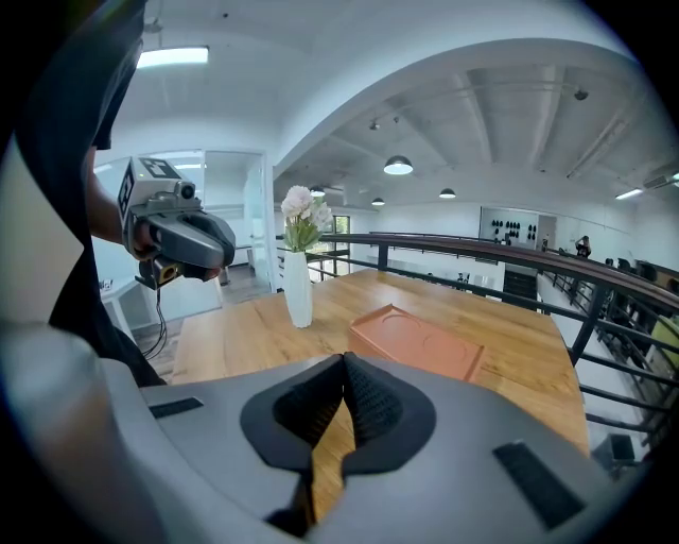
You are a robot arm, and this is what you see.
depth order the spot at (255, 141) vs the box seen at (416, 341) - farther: the spot at (255, 141)
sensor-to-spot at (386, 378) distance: 7.0 centimetres
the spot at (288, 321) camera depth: 50.1 centimetres
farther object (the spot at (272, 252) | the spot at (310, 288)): the spot at (272, 252)
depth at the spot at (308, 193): 34.3 centimetres
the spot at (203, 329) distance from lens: 42.8 centimetres
